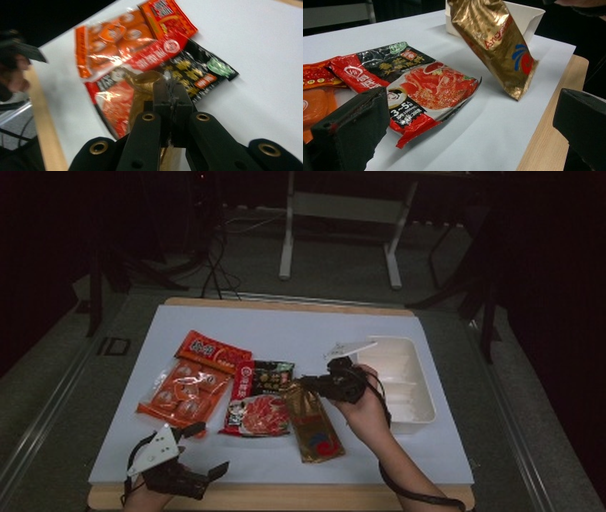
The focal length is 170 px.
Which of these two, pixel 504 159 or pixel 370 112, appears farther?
pixel 504 159

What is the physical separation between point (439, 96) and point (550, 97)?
0.198 meters

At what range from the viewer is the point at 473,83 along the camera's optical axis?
0.781 ft

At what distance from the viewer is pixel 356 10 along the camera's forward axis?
5.367ft

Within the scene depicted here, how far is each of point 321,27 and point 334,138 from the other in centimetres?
193.6

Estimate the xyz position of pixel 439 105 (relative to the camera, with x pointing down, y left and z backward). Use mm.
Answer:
(24, 18, -201)

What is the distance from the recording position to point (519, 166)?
0.597 feet

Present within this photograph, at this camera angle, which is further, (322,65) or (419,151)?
(322,65)

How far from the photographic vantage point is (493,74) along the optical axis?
0.262 meters

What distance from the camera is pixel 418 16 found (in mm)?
602

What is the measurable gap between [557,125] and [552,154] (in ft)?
0.510

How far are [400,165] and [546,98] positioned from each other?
0.247m

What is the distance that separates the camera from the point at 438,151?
0.186m

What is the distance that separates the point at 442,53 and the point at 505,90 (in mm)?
175

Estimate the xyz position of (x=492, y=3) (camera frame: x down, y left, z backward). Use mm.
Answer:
(-113, -52, -232)

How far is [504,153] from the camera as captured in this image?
191 mm

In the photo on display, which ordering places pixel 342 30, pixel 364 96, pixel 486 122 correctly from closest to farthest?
pixel 364 96
pixel 486 122
pixel 342 30

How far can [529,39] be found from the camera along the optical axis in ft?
1.420

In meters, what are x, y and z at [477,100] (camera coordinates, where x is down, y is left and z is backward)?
(0.023, -0.035, -0.263)

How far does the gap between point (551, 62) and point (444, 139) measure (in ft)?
1.106

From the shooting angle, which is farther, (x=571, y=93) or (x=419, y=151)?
(x=419, y=151)

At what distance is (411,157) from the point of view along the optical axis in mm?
177

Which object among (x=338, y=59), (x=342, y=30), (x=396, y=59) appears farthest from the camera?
(x=342, y=30)
